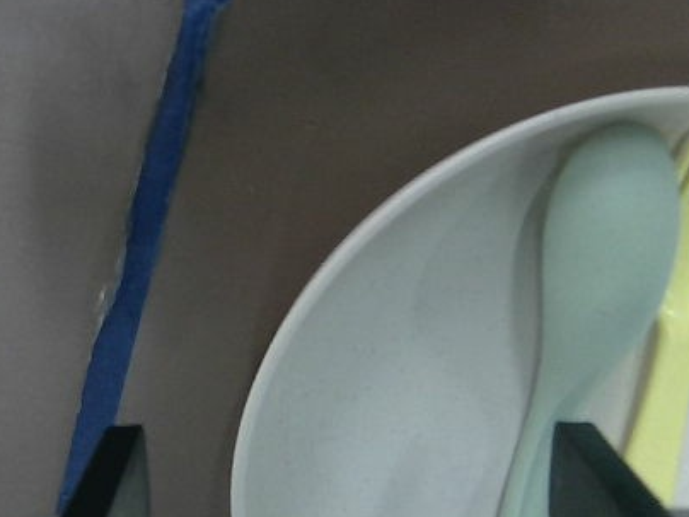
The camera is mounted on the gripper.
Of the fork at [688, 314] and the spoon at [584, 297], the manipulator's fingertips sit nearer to the spoon.
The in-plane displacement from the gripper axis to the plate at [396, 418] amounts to 1.7 centimetres to the right and 2.2 centimetres down.
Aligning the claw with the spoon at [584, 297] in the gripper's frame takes 6.0 centimetres to the right and 2.1 centimetres up.
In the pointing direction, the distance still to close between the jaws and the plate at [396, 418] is 6.9 centimetres.
